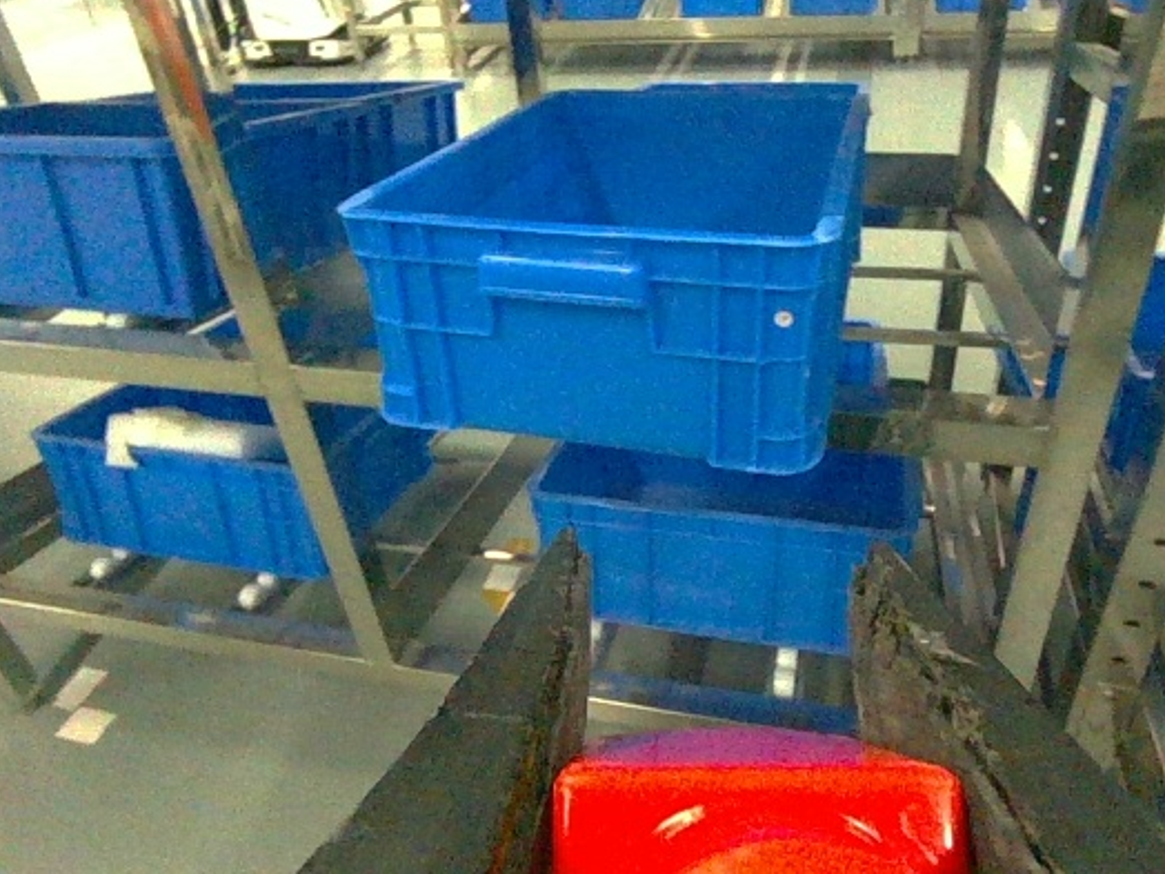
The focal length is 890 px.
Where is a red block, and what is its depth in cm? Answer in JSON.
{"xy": [757, 810], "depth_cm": 6.5}
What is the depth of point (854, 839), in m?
0.066
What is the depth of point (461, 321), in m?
0.590
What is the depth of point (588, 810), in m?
0.071
